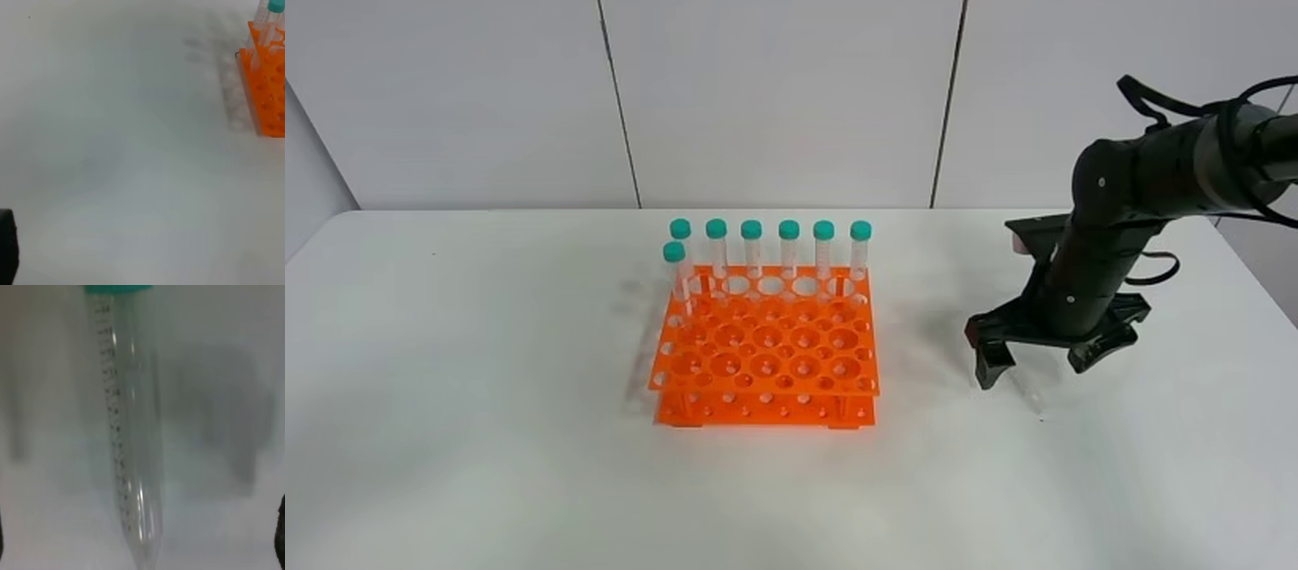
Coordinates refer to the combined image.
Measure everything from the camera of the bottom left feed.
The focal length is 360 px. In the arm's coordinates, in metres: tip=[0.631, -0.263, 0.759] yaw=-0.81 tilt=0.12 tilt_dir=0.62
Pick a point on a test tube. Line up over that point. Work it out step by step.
Test tube: at (129, 433)
Spot straight below the gripper: (134, 480)
Offset right in the picture ≈ -0.002 m
Offset up in the picture ≈ 0.020 m
Picture right, in the arm's axes = (cos(yaw), sin(yaw)) = (cos(-0.81), sin(-0.81)) = (0.689, -0.724)
Picture up, in the arm's axes = (-sin(yaw), cos(yaw)) = (0.724, 0.689)
Move = offset right * picture right + offset up * picture up = -0.002 * (0.689, -0.724) + 0.020 * (0.724, 0.689) = (0.013, 0.015) m
Goal = tip + move = (0.631, -0.263) + (0.013, 0.015) = (0.644, -0.248) m
Length of the move = sqrt(0.013^2 + 0.015^2) = 0.01985 m
Lined up before moving (within 0.02 m)? 0.01985 < 0.02, so yes
